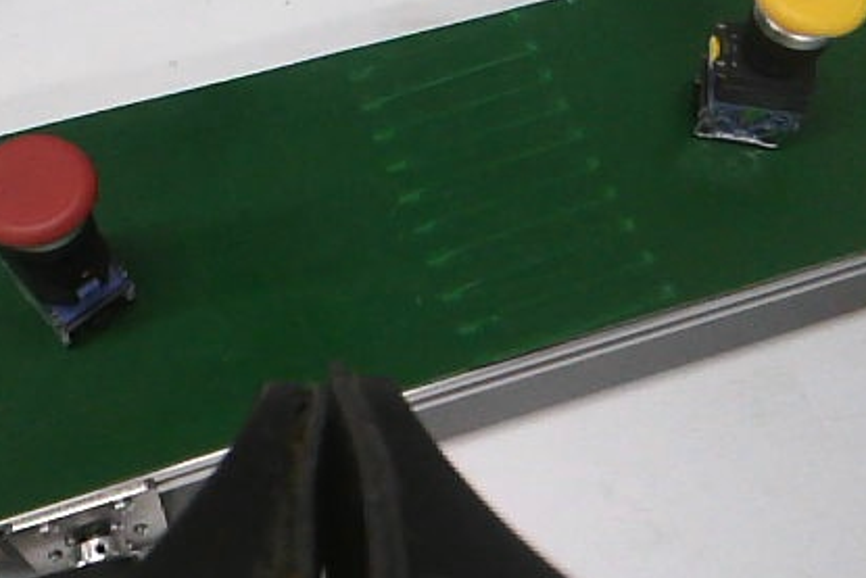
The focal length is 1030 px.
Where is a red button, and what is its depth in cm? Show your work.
Pixel: (30, 197)
Endpoints: (31, 134), (31, 247)
Size in the image = 247 − 134 = 113 px
Real size ≈ 3.5 cm
Distance = focal length × real size / size in the image = 1030 × 3.5 / 113 = 31.9 cm
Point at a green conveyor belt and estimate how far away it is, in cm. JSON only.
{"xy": [428, 207], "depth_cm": 38.7}
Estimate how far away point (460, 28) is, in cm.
42.9
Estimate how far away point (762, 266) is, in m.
0.38
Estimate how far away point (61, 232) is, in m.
0.30
